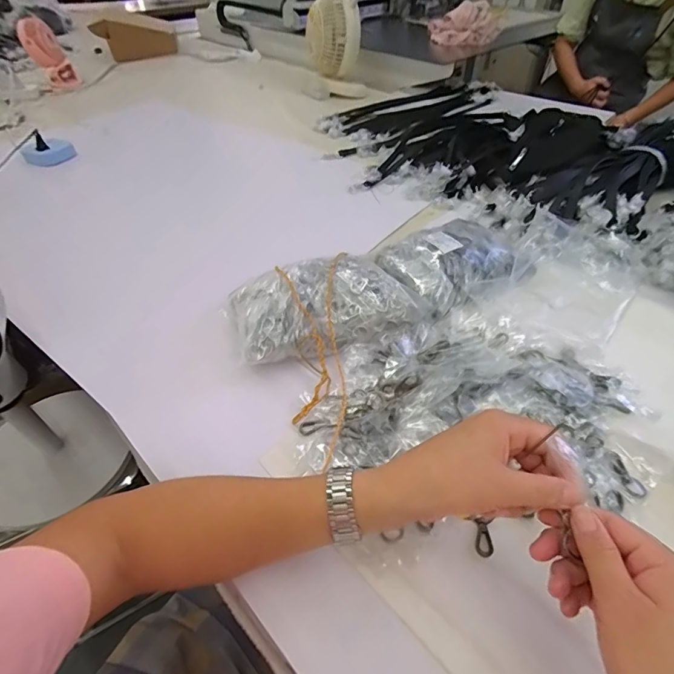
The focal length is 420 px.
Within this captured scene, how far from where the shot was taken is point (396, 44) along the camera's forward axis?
1.844 meters

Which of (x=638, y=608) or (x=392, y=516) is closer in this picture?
(x=638, y=608)

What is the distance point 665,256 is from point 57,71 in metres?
1.940

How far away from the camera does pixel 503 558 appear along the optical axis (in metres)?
0.380

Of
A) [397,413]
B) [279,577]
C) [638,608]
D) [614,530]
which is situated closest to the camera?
[638,608]

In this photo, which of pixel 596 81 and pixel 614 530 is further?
pixel 596 81

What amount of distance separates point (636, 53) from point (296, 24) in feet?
3.837

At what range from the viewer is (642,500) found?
1.358ft

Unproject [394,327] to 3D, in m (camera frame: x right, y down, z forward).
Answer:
(0.078, -0.013, 0.560)

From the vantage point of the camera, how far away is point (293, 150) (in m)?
1.105

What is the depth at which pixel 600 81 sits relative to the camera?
1379mm

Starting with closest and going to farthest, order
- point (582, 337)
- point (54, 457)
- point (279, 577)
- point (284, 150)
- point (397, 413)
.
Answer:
1. point (279, 577)
2. point (397, 413)
3. point (582, 337)
4. point (54, 457)
5. point (284, 150)

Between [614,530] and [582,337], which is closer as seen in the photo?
[614,530]

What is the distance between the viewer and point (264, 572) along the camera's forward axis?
38.1cm

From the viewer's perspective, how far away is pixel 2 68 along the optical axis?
173.4 cm

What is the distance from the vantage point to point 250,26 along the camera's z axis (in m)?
1.785

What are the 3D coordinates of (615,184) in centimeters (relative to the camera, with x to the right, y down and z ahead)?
(46.9, -25.7, 70.3)

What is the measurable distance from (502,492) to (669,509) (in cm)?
23.2

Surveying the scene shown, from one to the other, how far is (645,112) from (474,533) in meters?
1.693

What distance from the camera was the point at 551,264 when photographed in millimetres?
669

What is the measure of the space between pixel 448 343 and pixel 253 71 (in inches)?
61.51

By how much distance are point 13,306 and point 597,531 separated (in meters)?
1.305

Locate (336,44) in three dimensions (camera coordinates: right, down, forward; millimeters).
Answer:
(-1, -875, 1248)
